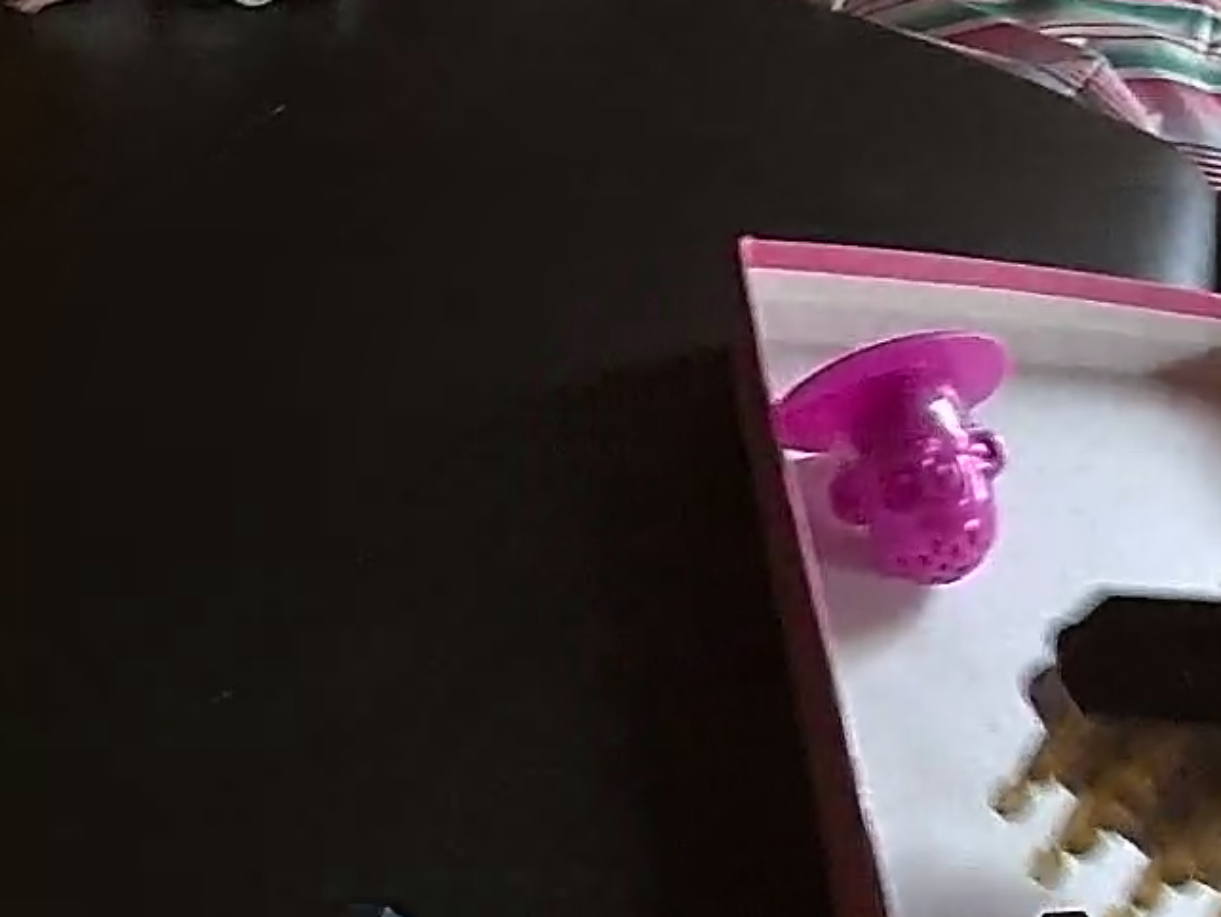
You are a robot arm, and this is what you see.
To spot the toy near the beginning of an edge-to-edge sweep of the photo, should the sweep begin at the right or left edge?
Right
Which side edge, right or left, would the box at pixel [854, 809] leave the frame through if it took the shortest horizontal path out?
Right
